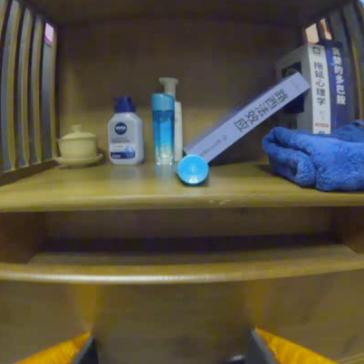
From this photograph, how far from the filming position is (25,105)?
435 millimetres

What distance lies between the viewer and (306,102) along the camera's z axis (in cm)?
45.6

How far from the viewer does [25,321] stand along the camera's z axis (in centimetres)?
12.3

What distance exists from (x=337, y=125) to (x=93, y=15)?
20.97 inches

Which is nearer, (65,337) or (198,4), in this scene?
(65,337)

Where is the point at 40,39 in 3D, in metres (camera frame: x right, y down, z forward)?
(-0.263, -0.330, 0.465)

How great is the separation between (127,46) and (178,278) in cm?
60.0

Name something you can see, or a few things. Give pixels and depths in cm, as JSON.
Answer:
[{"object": "white bottle", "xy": [125, 131], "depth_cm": 51.0}, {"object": "blue towel", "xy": [345, 159], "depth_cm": 26.6}, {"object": "wooden drawer", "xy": [178, 305], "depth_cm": 12.4}, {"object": "small lidded ceramic pot", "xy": [78, 145], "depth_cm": 49.8}, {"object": "blue funnel-like cup", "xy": [192, 169], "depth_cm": 29.7}, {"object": "blue pump bottle", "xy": [163, 126], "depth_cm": 52.8}]

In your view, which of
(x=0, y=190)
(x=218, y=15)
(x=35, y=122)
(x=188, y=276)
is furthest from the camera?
(x=218, y=15)

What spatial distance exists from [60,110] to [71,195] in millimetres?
397

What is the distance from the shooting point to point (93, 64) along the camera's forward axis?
0.571m

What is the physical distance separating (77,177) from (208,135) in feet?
0.682

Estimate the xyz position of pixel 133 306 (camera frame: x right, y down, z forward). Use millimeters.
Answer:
(-22, 65, 124)

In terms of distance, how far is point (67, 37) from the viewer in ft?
1.817

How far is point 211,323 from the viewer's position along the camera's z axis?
0.416 feet

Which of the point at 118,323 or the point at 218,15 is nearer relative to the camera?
the point at 118,323

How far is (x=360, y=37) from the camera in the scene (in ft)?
1.197

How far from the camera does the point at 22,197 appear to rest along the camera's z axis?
0.892ft
